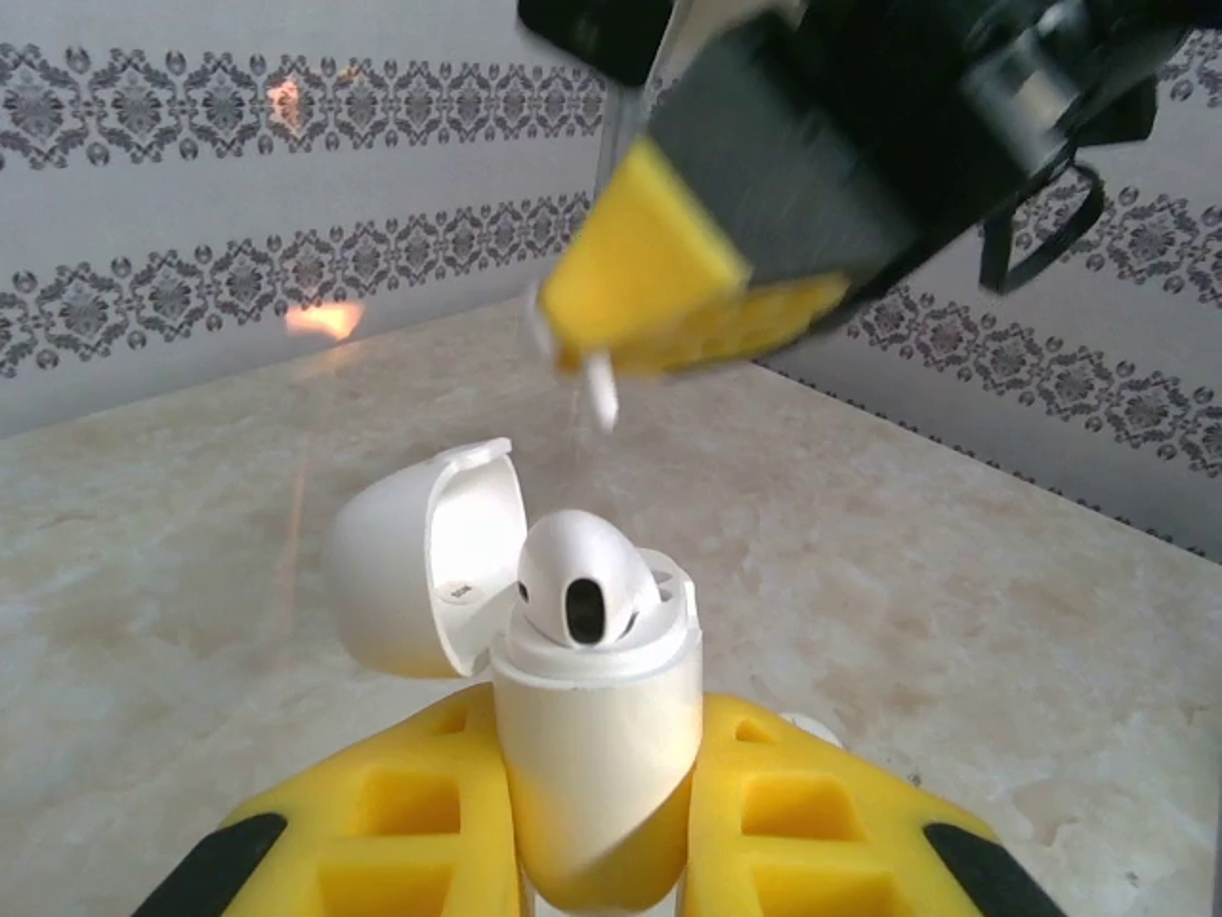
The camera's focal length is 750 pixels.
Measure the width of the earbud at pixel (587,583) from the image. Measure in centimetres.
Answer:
1.4 centimetres
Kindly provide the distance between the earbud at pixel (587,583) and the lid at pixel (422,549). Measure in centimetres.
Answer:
1.5 centimetres
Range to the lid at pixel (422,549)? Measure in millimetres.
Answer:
66 millimetres
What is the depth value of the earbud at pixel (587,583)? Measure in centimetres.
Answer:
6.8 centimetres
